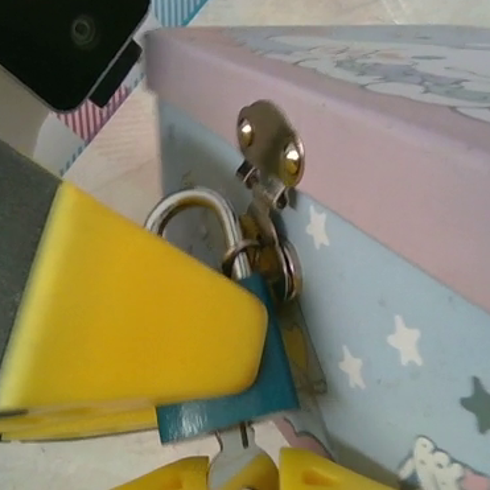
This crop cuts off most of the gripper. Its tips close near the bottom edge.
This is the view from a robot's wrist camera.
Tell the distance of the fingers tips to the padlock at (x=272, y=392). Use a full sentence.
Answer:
The gap from the gripper tips to the padlock at (x=272, y=392) is around 19 mm.
